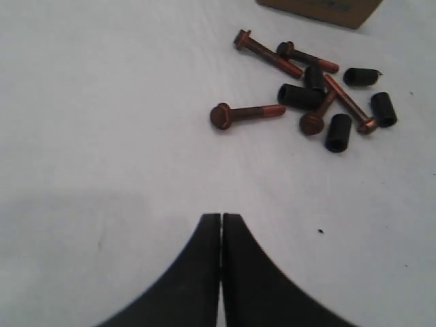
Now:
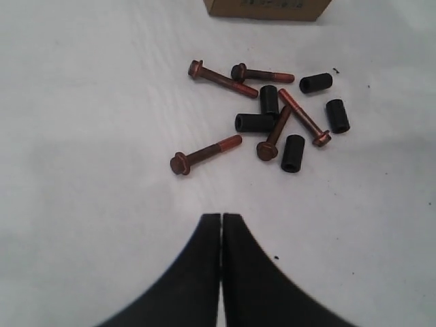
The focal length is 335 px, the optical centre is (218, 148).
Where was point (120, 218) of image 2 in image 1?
[153, 153]
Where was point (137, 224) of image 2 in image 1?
[171, 163]
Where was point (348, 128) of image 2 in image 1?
[395, 121]
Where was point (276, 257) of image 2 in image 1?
[319, 231]
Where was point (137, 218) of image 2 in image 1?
[171, 157]
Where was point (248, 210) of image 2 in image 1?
[288, 179]
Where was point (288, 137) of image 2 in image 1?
[334, 116]
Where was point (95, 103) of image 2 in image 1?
[137, 50]
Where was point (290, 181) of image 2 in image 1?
[334, 160]
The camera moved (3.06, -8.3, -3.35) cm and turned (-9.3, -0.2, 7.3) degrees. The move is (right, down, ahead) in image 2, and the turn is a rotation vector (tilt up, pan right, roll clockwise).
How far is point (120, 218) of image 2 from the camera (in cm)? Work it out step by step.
Match in image 1: (153, 153)
Lens distortion: small
Corrected for the turn = (153, 153) rotated by (9.3, 0.2, -7.3) degrees = (151, 107)
Shift in y = 107 − 218 = -111 px
Pixels from centre = 107 − 148 = -41 px
Depth = (focal length × move down − pixels from centre × move ahead) / shift = (335 × (-8.3) − (-41) × (-3.35)) / (-111) = (-2780.5 − 137.35) / (-111) = -2917.85 / (-111) = 26.3 cm
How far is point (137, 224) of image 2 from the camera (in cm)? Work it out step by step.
Match in image 1: (171, 163)
Lens distortion: small
Corrected for the turn = (171, 163) rotated by (9.3, 0.2, -7.3) degrees = (171, 114)
Shift in y = 114 − 224 = -110 px
Pixels from centre = 114 − 148 = -34 px
Depth = (focal length × move down − pixels from centre × move ahead) / shift = (335 × (-8.3) − (-34) × (-3.35)) / (-110) = (-2780.5 − 113.9) / (-110) = -2894.4 / (-110) = 26.3 cm
